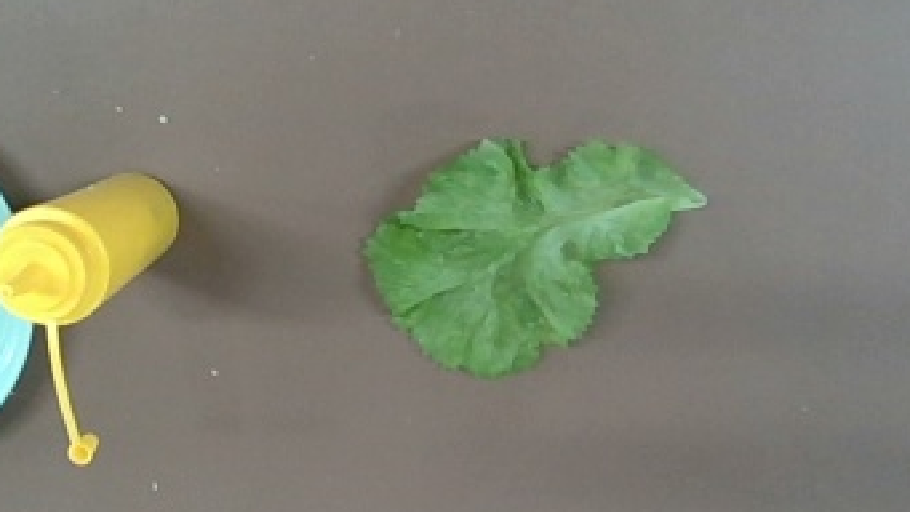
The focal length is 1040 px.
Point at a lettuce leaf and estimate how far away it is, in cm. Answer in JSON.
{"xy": [481, 270], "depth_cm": 53.4}
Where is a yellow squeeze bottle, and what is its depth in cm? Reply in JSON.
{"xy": [65, 252], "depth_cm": 38.7}
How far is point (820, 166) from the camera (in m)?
0.53
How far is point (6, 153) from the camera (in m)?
0.53
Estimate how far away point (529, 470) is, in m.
0.57
